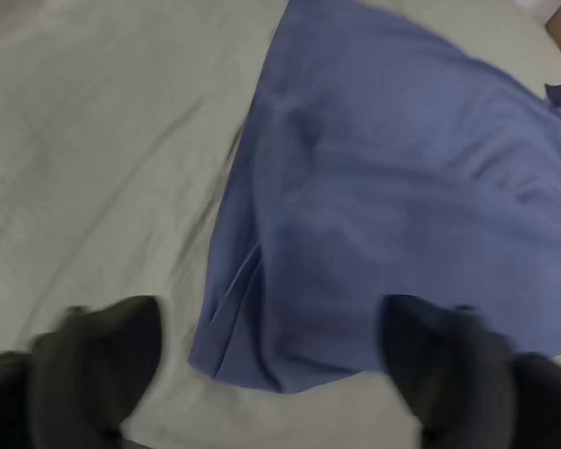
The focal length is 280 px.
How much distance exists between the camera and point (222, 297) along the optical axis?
0.14 m

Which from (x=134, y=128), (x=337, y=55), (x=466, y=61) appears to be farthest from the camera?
(x=466, y=61)

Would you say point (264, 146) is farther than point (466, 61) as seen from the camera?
No

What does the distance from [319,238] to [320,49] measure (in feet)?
0.54

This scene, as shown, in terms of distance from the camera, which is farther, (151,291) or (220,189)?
(220,189)

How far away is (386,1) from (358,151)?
0.26 metres

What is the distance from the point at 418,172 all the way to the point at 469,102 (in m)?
0.13

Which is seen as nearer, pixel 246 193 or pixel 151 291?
pixel 151 291

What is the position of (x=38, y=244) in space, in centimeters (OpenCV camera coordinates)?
(-14.2, 2.0, 12.8)

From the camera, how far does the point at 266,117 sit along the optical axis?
0.589 feet

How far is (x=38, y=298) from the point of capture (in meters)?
0.12

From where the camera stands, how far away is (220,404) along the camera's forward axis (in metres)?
0.14

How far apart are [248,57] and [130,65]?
94 millimetres

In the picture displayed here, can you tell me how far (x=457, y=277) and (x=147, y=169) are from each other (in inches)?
8.58

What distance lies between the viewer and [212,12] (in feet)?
0.66

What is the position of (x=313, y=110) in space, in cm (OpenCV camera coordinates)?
(2.4, -8.1, 19.1)

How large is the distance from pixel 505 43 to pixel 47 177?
675 millimetres

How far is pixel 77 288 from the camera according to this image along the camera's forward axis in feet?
0.42

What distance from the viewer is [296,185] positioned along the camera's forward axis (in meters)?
0.17

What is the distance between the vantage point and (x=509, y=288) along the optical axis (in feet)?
0.60

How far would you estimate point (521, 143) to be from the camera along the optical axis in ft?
0.79

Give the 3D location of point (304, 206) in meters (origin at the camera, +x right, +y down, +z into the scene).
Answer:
(0.014, -0.011, 0.171)

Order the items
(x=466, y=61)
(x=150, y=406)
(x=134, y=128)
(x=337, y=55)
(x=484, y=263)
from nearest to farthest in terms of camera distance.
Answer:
(x=150, y=406)
(x=134, y=128)
(x=484, y=263)
(x=337, y=55)
(x=466, y=61)
